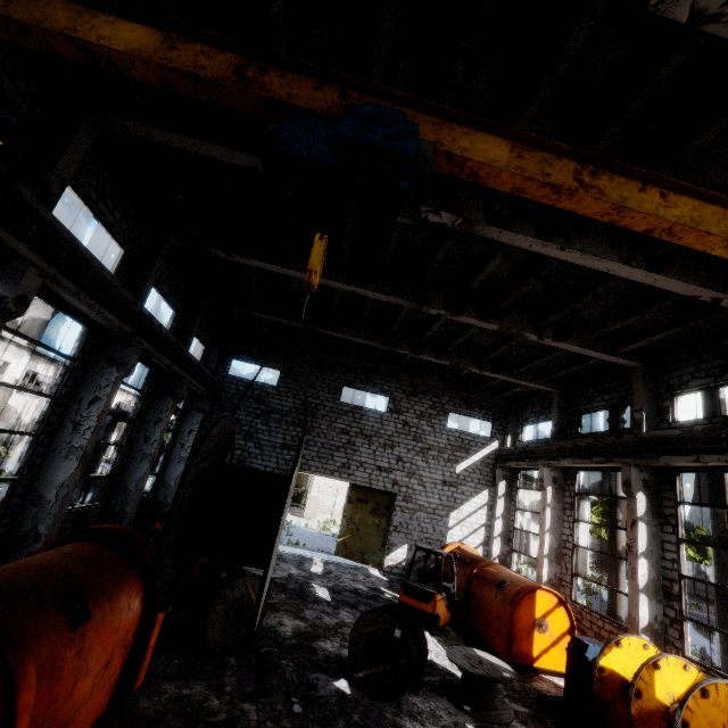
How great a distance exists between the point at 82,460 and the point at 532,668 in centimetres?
1389

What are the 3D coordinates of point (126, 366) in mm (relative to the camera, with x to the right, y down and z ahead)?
(-6826, 82, 10477)

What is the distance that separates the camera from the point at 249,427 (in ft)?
63.8

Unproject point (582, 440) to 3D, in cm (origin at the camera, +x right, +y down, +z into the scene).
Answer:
(871, 305, 1448)

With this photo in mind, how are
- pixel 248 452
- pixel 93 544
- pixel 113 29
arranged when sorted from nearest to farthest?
1. pixel 113 29
2. pixel 93 544
3. pixel 248 452

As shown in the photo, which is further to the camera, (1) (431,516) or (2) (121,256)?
(1) (431,516)

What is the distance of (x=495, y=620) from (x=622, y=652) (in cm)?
423

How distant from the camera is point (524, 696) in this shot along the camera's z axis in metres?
8.96

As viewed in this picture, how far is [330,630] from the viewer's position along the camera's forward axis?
1023 cm

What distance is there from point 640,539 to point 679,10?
510 inches

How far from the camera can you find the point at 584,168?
496 centimetres

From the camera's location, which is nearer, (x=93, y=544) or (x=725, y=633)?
(x=93, y=544)

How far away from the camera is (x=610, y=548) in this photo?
47.0ft

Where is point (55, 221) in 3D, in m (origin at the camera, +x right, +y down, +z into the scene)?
(-5.79, -2.68, 6.83)

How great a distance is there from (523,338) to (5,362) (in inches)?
1907

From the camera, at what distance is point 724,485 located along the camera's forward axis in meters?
11.1

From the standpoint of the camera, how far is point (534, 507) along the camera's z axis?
126 feet

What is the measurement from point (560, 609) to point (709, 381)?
836 cm

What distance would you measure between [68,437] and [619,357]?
17584mm

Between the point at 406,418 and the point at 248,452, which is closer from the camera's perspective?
the point at 248,452

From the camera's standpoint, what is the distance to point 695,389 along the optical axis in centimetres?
1166

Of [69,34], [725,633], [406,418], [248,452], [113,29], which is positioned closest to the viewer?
[69,34]

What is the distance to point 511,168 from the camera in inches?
187
